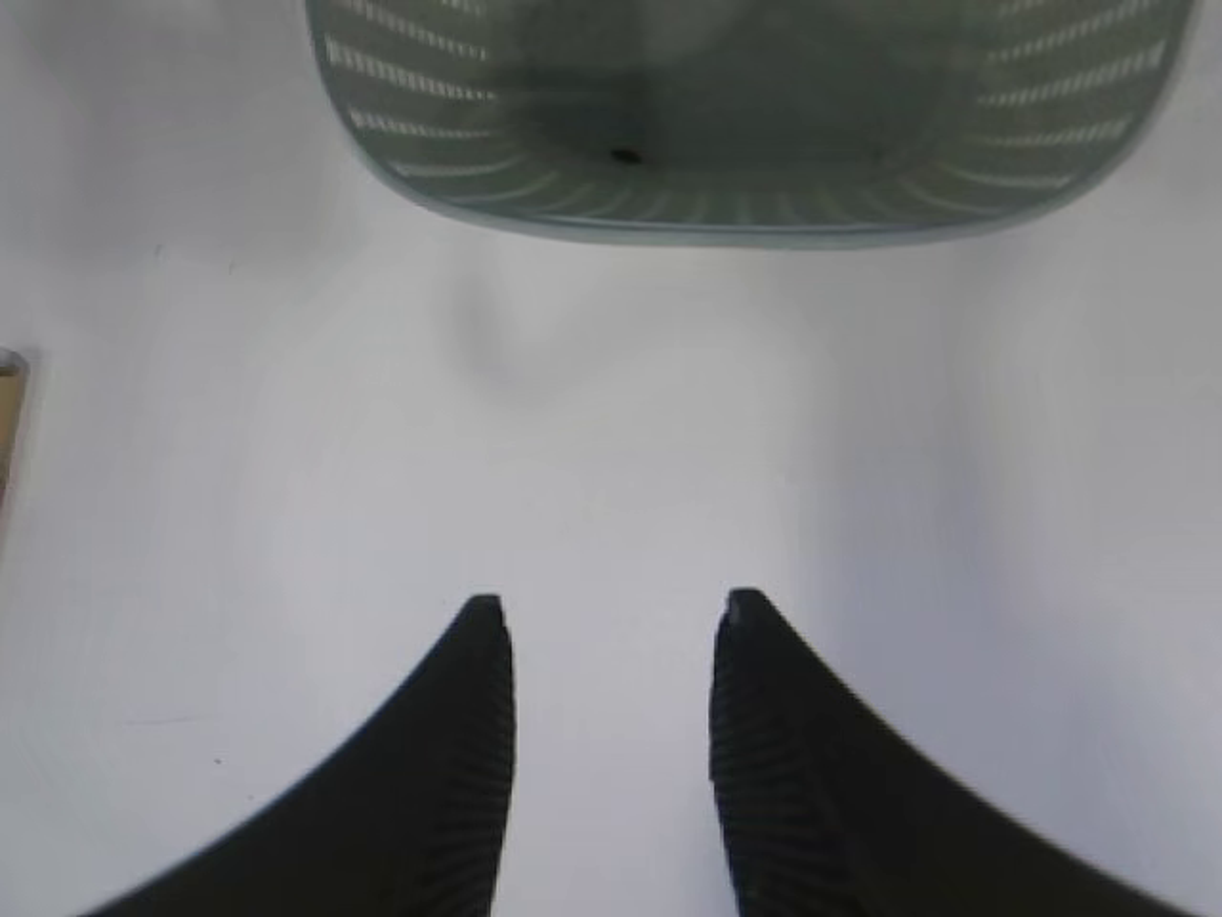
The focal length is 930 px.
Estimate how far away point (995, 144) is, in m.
0.208
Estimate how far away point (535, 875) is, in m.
0.288
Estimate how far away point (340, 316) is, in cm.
26.8
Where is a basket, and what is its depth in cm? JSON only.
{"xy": [745, 184], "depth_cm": 24.0}
